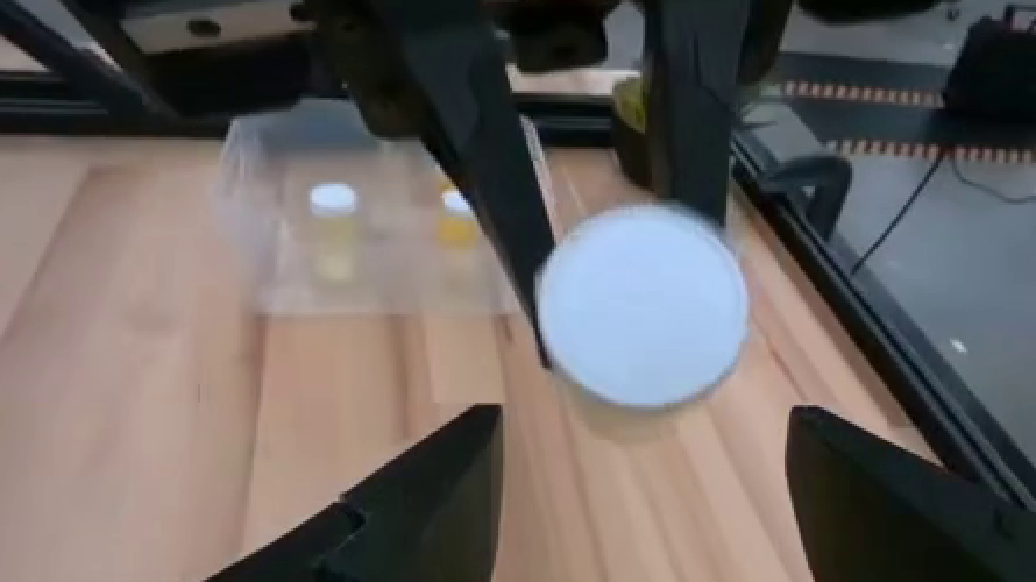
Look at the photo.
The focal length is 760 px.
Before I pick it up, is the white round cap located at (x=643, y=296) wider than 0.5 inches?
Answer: Yep
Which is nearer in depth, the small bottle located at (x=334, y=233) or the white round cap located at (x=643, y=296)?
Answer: white round cap
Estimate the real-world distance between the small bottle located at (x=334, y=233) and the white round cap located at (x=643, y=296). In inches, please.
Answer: 14.9
